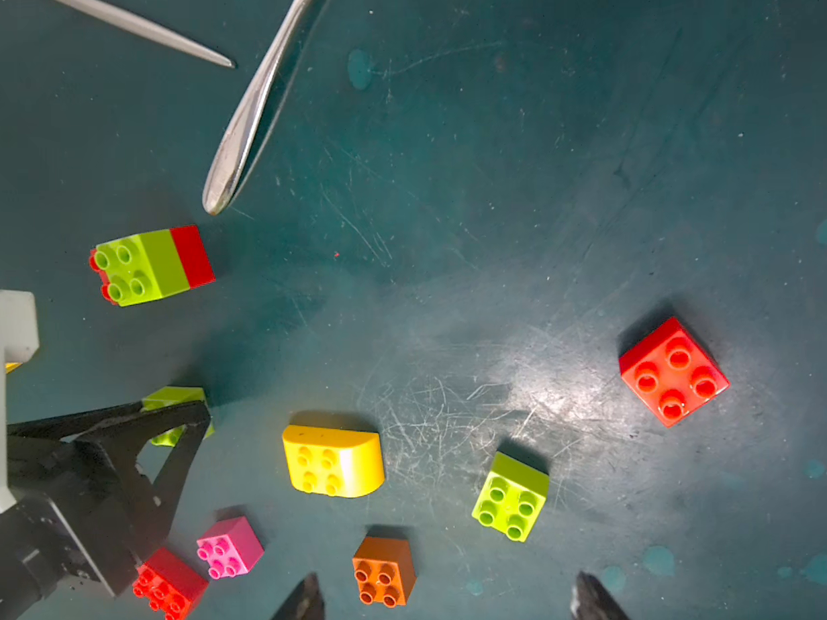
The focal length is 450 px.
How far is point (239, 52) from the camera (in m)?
0.222
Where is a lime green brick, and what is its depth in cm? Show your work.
Pixel: (513, 498)
Endpoints: (496, 529), (527, 465)
Span in the image = √((527 − 496)² + (529 − 465)²) = 71 px
True span ≈ 3.6 cm
Depth = focal length × true span / span in the image = 450 × 3.6 / 71 = 22.8 cm
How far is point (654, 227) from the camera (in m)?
0.193
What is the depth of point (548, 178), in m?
0.199
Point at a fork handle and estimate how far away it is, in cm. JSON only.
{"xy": [83, 3], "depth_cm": 23.8}
